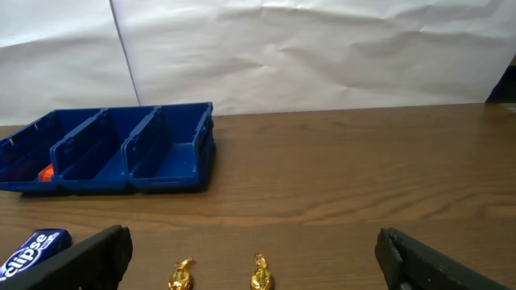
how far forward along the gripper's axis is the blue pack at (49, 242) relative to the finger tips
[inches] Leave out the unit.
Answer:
4.9
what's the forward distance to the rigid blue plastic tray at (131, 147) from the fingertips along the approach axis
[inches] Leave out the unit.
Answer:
9.5
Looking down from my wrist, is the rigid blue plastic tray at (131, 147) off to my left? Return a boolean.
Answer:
True
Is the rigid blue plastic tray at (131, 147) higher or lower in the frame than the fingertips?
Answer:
Higher
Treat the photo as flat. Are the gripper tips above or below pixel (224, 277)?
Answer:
Above
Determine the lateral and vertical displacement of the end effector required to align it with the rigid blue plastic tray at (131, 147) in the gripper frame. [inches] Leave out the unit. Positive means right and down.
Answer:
(-7.0, 3.9)
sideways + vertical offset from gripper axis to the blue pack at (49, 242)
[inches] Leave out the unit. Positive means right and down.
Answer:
(-9.0, 6.0)
